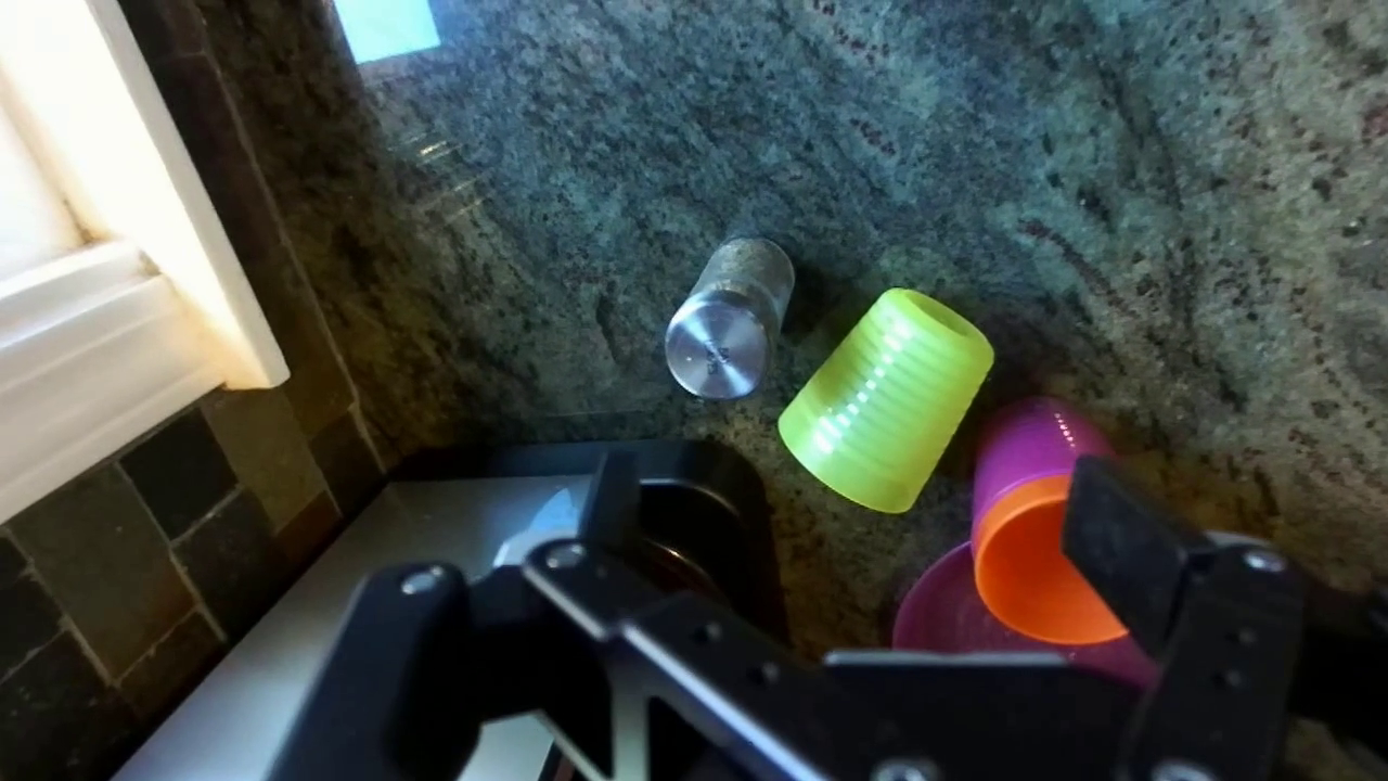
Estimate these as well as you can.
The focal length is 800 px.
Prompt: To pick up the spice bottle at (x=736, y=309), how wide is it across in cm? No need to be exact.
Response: 4

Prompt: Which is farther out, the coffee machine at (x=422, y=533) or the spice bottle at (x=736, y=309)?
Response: coffee machine

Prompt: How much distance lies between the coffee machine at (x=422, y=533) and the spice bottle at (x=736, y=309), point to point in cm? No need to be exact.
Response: 22

